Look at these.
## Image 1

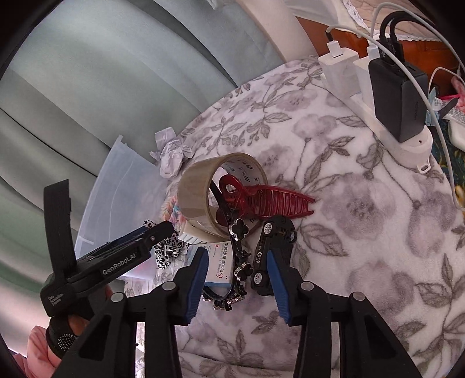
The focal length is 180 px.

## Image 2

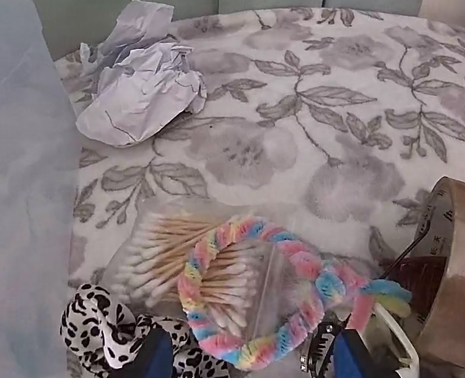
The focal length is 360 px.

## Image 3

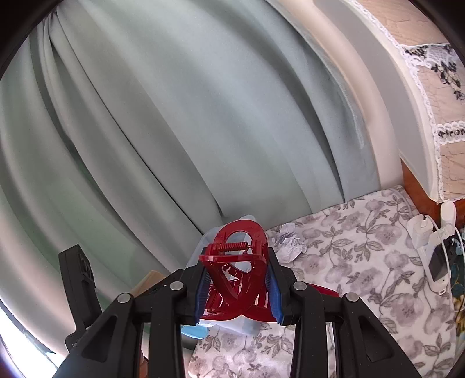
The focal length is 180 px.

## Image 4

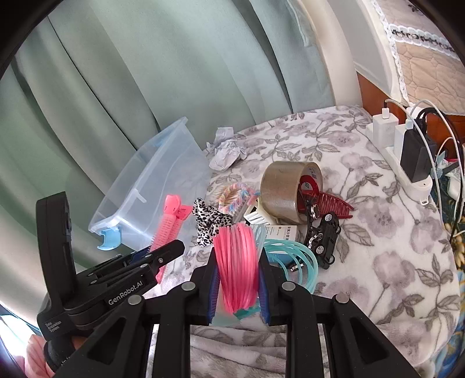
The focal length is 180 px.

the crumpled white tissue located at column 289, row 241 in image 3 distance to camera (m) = 0.46
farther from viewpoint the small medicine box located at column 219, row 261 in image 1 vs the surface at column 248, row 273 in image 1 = small medicine box located at column 219, row 261 in image 1
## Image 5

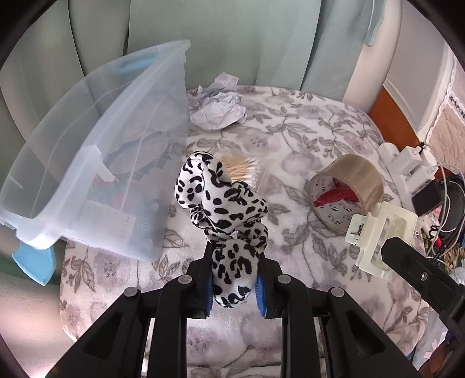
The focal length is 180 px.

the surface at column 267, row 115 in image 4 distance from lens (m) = 0.45
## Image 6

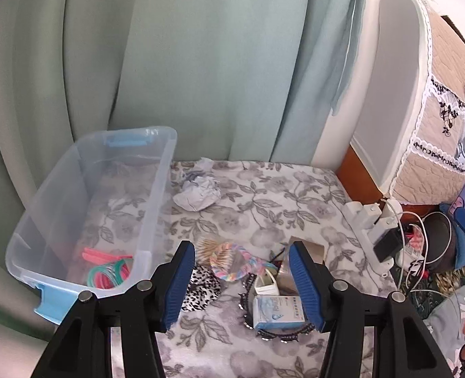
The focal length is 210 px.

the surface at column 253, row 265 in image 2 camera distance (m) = 0.18
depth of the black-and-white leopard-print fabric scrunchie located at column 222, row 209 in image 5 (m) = 0.09
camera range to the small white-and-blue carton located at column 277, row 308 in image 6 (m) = 0.26
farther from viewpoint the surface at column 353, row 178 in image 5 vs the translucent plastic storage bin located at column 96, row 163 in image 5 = surface at column 353, row 178 in image 5
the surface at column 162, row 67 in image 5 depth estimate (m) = 0.12
